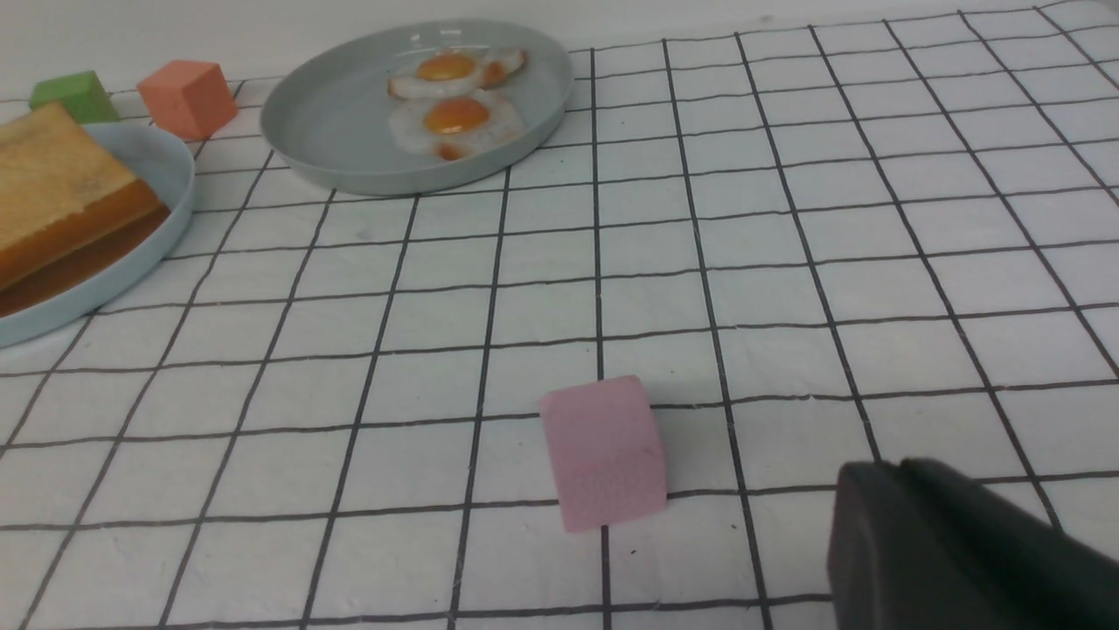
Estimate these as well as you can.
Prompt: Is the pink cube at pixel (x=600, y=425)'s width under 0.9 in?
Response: No.

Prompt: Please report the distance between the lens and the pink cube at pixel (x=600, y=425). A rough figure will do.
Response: About 26 cm.

